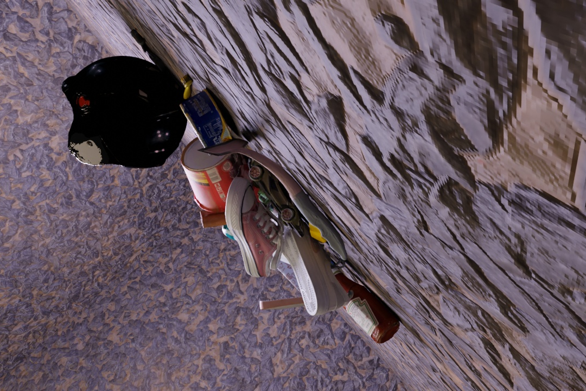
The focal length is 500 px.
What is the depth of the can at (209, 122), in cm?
81.6
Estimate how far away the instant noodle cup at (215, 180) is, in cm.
98.1
